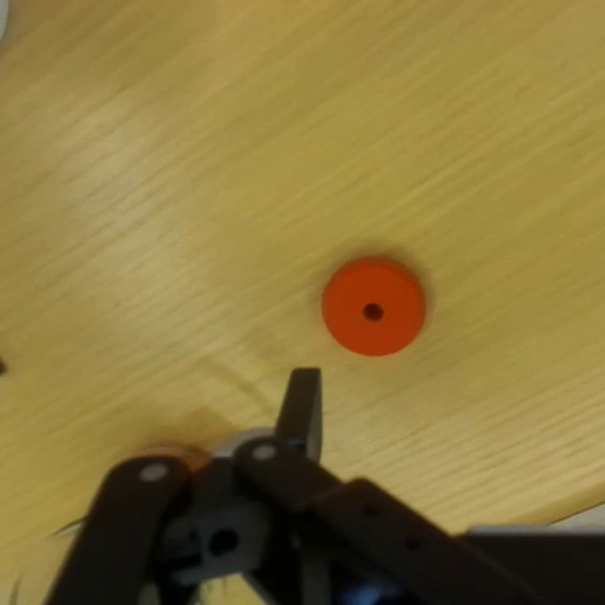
The span of the separate orange disc from edge to edge is 3.7 cm.
The distance between the lens and the separate orange disc is 21.7 cm.
